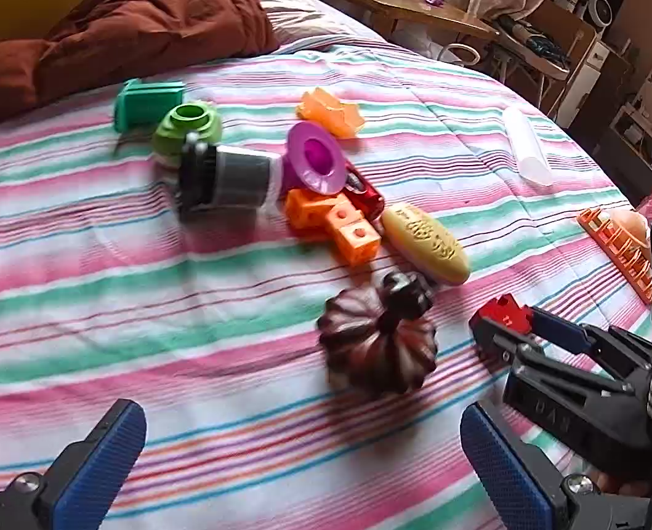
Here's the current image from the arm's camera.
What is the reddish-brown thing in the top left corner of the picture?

It is a bunched-up piece of fabric, like a blanket or quilt.

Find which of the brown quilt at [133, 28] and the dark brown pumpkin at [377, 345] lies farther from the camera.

The brown quilt is more distant.

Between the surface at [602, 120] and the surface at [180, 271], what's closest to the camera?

The surface at [180, 271] is closer to the camera.

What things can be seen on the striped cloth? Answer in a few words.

A dark ribbed ornament, a yellow oval object, orange blocks, a black-capped clear container, and purple, green, red and white plastic items.

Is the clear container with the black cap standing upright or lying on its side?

It is lying on its side.

